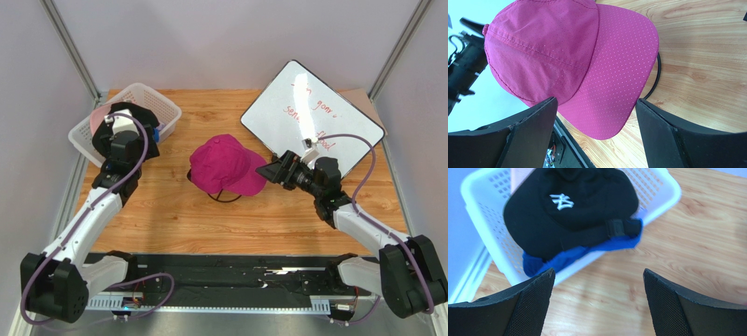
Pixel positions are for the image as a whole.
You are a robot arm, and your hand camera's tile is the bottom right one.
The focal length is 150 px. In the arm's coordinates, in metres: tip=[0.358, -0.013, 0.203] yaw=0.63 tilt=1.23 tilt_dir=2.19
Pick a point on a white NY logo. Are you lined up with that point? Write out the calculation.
White NY logo: pixel (562, 201)
Going straight down, the gripper lands at: (595, 292)
Offset right in the picture ≈ -0.059 m
Offset up in the picture ≈ 0.131 m
Picture right, in the arm's axes = (cos(yaw), sin(yaw)) = (cos(0.63), sin(0.63)) = (0.808, 0.589)
Picture up, in the arm's axes = (-sin(yaw), cos(yaw)) = (-0.589, 0.808)
Move = offset right * picture right + offset up * picture up = -0.059 * (0.808, 0.589) + 0.131 * (-0.589, 0.808) = (-0.125, 0.071) m
Goal = tip + move = (0.358, -0.013) + (-0.125, 0.071) = (0.233, 0.058) m
Distance to move = sqrt((-0.125)^2 + 0.071^2) = 0.144 m
Lined up (within 0.02 m)? 0.144 >= 0.02, so no
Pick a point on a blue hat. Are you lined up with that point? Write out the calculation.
Blue hat: pixel (553, 261)
Going straight down, the gripper lands at: (595, 292)
Offset right in the picture ≈ -0.066 m
Offset up in the picture ≈ 0.035 m
Picture right, in the arm's axes = (cos(yaw), sin(yaw)) = (cos(0.63), sin(0.63)) = (0.808, 0.589)
Picture up, in the arm's axes = (-sin(yaw), cos(yaw)) = (-0.589, 0.808)
Move = offset right * picture right + offset up * picture up = -0.066 * (0.808, 0.589) + 0.035 * (-0.589, 0.808) = (-0.074, -0.011) m
Goal = tip + move = (0.358, -0.013) + (-0.074, -0.011) = (0.284, -0.024) m
Distance to move = sqrt((-0.074)^2 + (-0.011)^2) = 0.075 m
Lined up (within 0.02 m)? 0.075 >= 0.02, so no
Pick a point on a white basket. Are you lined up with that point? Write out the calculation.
White basket: pixel (490, 241)
Going straight down, the gripper lands at: (595, 292)
Offset right in the picture ≈ -0.173 m
Offset up in the picture ≈ 0.067 m
Picture right, in the arm's axes = (cos(yaw), sin(yaw)) = (cos(0.63), sin(0.63)) = (0.808, 0.589)
Picture up, in the arm's axes = (-sin(yaw), cos(yaw)) = (-0.589, 0.808)
Move = offset right * picture right + offset up * picture up = -0.173 * (0.808, 0.589) + 0.067 * (-0.589, 0.808) = (-0.179, -0.048) m
Goal = tip + move = (0.358, -0.013) + (-0.179, -0.048) = (0.179, -0.061) m
Distance to move = sqrt((-0.179)^2 + (-0.048)^2) = 0.185 m
Lined up (within 0.02 m)? 0.185 >= 0.02, so no
